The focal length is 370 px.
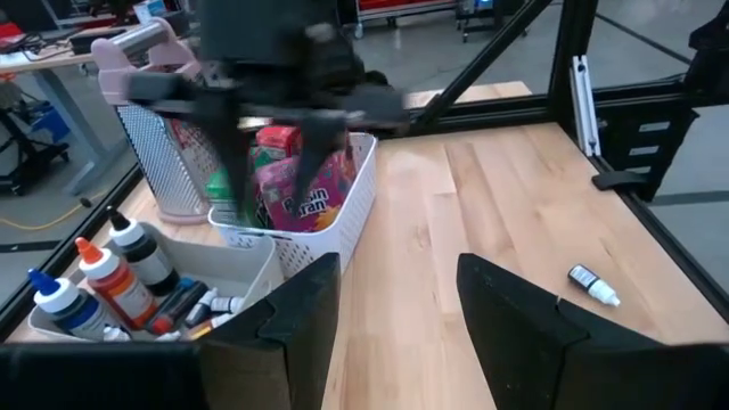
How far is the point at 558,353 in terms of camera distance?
5.9 centimetres

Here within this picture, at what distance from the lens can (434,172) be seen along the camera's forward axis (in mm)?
554

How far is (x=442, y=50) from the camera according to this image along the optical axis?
12.157 feet

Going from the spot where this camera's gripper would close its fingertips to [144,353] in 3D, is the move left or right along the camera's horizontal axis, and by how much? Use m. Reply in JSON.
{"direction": "left", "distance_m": 0.032}

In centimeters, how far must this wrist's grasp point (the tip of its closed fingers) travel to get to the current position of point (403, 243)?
34.1

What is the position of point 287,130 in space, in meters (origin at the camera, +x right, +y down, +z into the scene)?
(-0.093, -0.091, 0.429)

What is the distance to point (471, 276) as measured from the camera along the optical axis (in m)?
0.09

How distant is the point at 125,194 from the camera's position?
2.005 ft

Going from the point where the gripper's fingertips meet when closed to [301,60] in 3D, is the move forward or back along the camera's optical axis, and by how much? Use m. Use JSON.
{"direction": "forward", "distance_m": 0.110}

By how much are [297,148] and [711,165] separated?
2.23m

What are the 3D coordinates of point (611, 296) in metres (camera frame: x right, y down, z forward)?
(0.229, 0.083, 0.343)

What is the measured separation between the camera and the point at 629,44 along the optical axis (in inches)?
126.96

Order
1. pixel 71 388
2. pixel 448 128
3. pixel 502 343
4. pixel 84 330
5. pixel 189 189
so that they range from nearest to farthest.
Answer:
pixel 71 388 → pixel 502 343 → pixel 84 330 → pixel 189 189 → pixel 448 128

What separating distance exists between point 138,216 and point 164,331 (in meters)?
0.26

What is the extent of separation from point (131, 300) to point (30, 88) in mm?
3414

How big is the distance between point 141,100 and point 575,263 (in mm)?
421

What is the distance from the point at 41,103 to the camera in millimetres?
2772

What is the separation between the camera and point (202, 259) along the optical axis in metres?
0.42

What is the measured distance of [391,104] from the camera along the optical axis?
22.9 centimetres

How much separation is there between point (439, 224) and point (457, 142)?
0.674 feet

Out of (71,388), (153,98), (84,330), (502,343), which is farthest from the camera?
(84,330)

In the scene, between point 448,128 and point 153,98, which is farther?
point 448,128

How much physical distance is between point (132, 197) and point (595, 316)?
27.21 inches

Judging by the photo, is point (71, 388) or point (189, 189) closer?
point (71, 388)

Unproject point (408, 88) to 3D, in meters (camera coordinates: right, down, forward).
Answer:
(0.335, -0.988, 3.033)

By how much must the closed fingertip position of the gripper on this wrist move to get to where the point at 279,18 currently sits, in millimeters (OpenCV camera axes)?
(-54, -113, 73)
